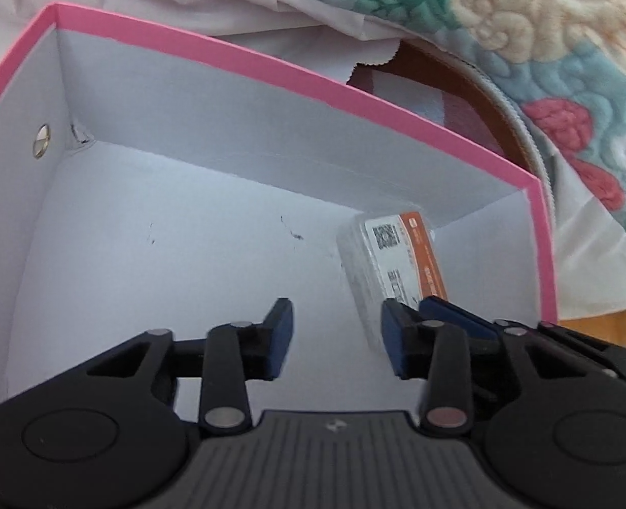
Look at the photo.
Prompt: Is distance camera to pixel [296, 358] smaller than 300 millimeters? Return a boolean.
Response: True

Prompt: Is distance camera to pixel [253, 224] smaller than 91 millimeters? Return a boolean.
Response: False

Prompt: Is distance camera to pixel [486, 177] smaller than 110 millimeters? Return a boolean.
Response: False

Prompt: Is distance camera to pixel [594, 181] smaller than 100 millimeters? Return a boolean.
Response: False

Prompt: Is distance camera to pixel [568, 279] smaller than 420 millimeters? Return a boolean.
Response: True

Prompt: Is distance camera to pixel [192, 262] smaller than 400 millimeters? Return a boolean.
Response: True

